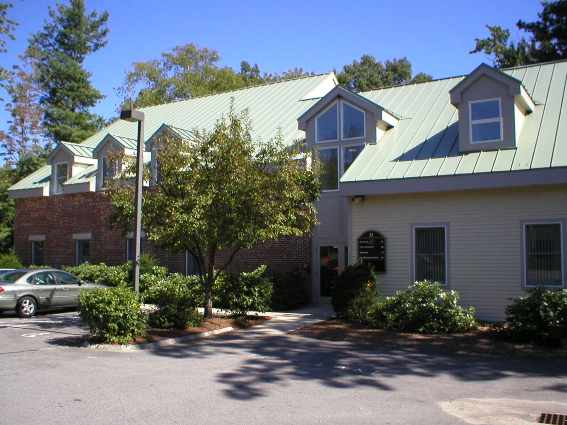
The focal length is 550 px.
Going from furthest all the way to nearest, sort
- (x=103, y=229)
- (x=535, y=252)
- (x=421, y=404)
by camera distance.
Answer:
(x=103, y=229) > (x=535, y=252) > (x=421, y=404)

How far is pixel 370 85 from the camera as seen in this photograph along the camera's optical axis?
4891cm

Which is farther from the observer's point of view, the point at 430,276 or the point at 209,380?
the point at 430,276

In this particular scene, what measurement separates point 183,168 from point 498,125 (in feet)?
28.4

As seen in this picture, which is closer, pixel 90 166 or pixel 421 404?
pixel 421 404

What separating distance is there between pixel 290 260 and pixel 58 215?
1306 centimetres

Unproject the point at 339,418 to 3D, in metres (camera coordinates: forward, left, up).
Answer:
(6.62, -0.68, -2.50)

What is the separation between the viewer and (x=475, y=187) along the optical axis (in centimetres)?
1390

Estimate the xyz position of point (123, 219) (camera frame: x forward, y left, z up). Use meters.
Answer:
(13.42, 3.93, -0.17)

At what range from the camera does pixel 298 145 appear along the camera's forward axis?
13938 millimetres

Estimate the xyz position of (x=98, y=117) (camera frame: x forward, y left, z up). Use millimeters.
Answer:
(45562, 15416, 7951)

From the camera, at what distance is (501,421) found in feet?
21.7

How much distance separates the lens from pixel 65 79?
1766 inches

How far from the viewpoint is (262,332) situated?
13195 mm

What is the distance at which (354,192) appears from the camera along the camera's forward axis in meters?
15.4

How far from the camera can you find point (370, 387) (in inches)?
320

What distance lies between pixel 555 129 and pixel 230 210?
360 inches

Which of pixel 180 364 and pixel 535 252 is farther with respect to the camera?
pixel 535 252

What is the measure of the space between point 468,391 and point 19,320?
12.8 metres

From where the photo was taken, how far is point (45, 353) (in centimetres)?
1064

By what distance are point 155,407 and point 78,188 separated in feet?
64.2

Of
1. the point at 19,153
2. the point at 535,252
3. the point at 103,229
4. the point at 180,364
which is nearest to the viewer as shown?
the point at 180,364

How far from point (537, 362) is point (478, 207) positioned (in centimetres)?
538
